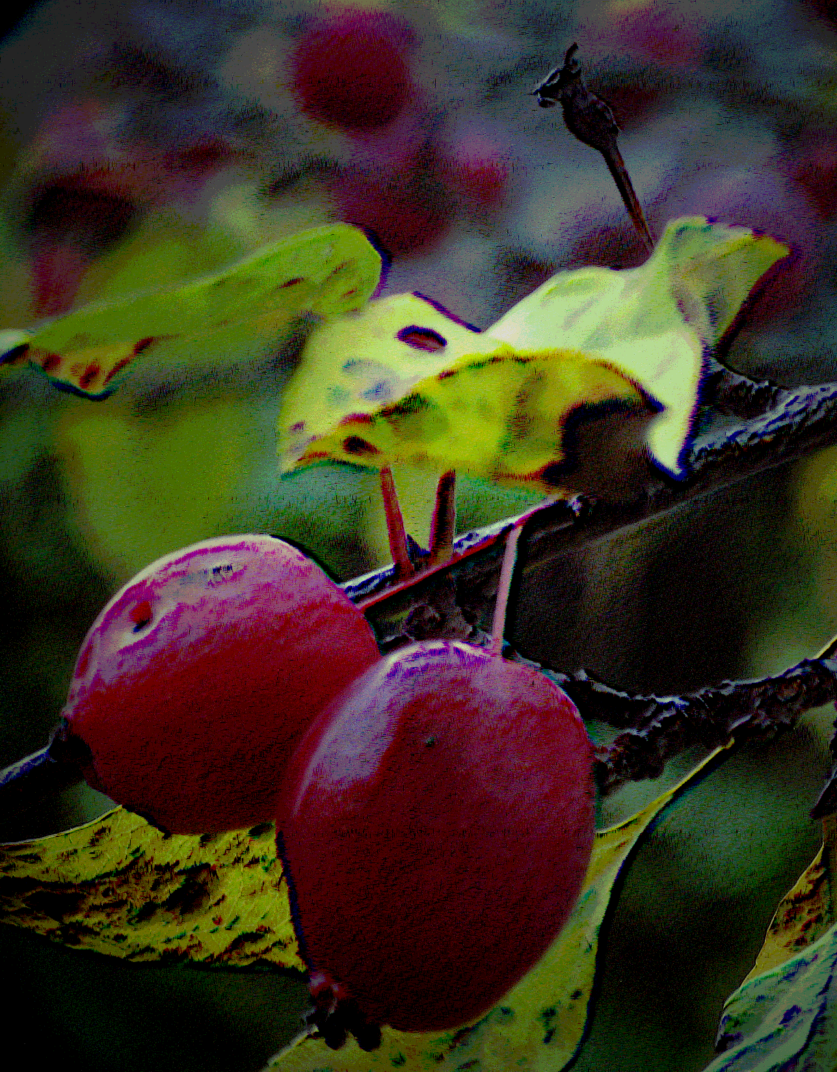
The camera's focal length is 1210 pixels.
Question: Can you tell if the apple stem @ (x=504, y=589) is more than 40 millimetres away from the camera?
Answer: yes

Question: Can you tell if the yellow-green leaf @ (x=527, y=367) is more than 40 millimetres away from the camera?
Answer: yes

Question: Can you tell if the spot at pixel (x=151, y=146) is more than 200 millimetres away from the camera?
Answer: no

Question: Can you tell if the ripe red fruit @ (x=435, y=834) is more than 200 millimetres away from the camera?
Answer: no

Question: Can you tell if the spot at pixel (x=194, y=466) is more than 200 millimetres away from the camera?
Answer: no

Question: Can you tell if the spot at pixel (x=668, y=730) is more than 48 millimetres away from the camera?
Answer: yes

